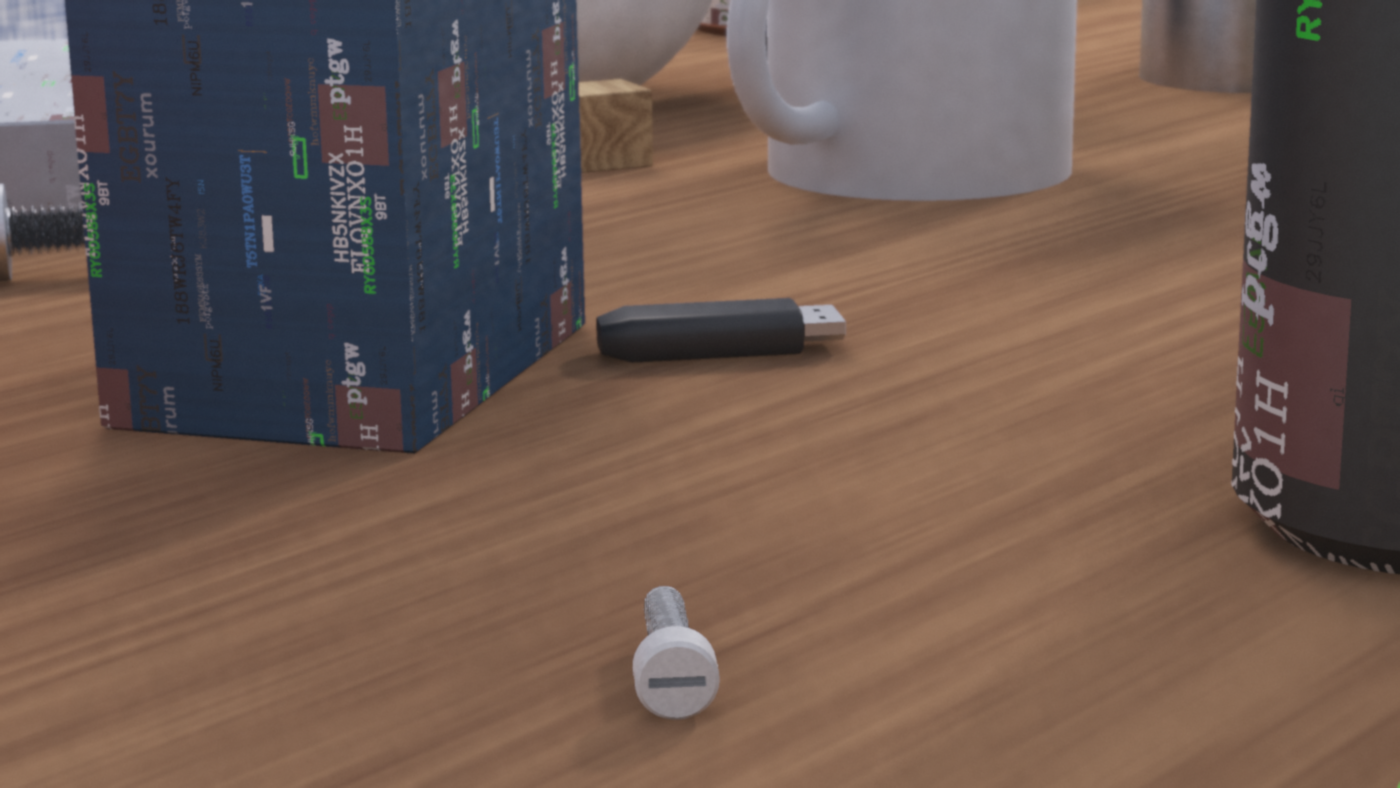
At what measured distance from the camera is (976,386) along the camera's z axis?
18.88 inches

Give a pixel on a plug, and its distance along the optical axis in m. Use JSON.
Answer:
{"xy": [715, 329], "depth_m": 0.497}

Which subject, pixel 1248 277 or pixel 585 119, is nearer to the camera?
pixel 1248 277

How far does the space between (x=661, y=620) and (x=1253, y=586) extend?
96mm

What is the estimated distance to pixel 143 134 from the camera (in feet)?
1.440

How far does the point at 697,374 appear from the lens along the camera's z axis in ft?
1.609

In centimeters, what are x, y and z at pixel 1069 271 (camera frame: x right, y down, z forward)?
(8.7, -2.9, 57.1)

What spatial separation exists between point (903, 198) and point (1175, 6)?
20.9 centimetres

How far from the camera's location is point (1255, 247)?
0.381 m

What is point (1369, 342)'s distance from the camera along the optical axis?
0.363 metres

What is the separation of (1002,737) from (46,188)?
0.378 meters

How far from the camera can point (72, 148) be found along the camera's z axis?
2.033ft

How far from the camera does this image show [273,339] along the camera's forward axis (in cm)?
44.3

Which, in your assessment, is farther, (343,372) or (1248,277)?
(343,372)

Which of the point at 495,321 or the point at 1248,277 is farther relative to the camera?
the point at 495,321

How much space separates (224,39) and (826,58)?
25.2 cm

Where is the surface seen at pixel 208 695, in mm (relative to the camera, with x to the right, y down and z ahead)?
(-68, 42, 338)

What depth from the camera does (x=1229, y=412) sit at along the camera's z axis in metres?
0.460
